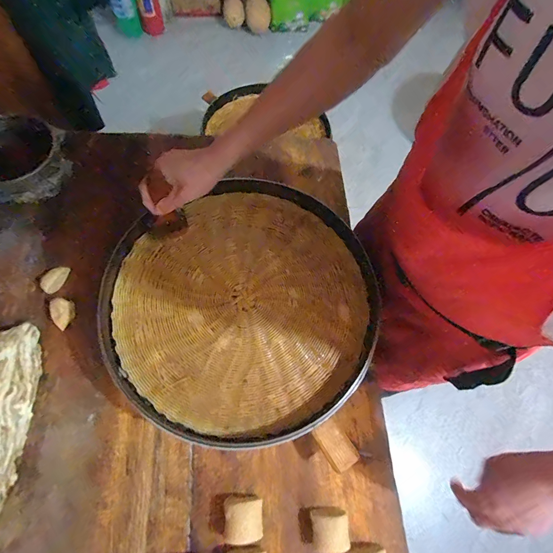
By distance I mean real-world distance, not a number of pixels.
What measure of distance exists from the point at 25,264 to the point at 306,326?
523 mm

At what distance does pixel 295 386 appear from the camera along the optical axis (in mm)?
530

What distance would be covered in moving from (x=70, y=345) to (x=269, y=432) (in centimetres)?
38.3

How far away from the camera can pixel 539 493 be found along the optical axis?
375mm

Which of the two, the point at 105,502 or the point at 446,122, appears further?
the point at 105,502

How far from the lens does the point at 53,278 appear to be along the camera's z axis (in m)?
0.606

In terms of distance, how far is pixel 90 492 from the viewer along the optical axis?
0.510 metres

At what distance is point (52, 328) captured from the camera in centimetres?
59.5

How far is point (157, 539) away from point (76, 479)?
0.155 metres

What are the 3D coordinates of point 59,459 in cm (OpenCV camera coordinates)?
(-34.5, 29.1, 52.7)

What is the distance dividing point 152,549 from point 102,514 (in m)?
0.091

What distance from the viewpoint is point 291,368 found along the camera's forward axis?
0.543 m

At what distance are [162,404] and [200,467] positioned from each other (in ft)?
0.411

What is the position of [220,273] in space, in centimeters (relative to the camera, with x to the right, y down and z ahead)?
(-10.0, -0.5, 59.6)

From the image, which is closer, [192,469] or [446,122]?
[446,122]

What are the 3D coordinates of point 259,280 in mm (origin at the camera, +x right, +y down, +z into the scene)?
(-31, 7, 593)

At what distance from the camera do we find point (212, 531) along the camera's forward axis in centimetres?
49.0

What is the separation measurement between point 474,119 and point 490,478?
16.59 inches

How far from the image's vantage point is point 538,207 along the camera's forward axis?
0.218m

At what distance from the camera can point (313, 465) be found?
1.801ft

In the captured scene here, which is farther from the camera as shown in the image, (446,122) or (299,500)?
(299,500)
